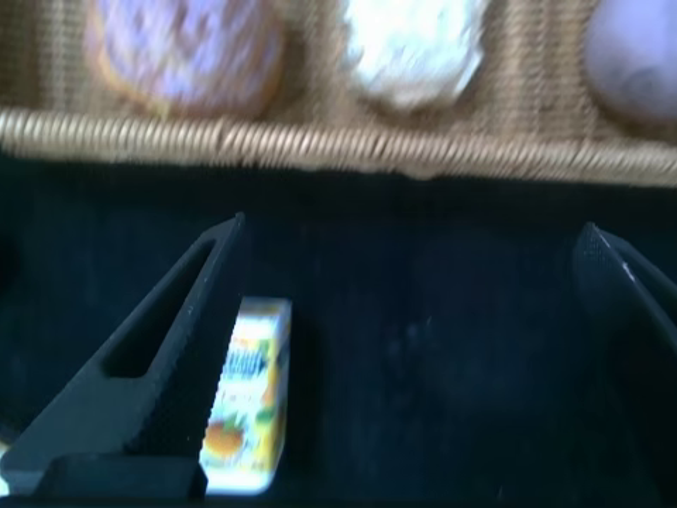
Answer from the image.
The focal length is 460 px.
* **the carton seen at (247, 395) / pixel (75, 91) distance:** 16.3 centimetres
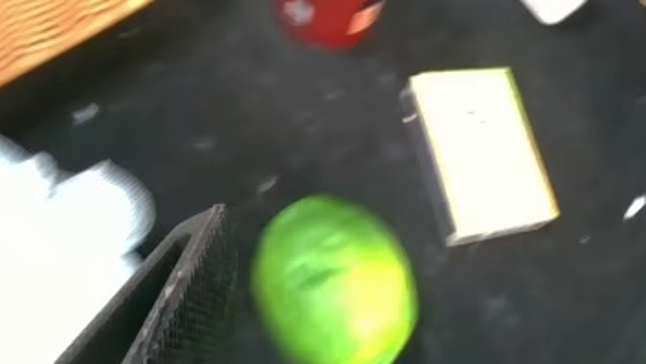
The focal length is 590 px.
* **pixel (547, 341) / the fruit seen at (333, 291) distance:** 14.8 centimetres
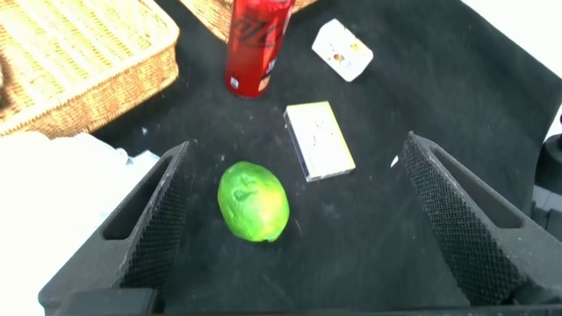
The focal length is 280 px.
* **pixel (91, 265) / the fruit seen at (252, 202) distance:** 18.7 centimetres
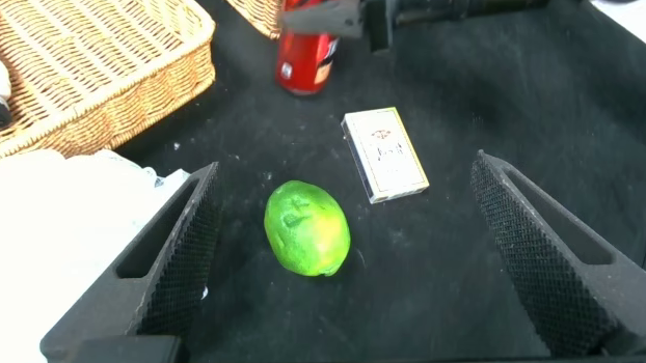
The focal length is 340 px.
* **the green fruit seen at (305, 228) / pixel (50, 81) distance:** 27.0 centimetres
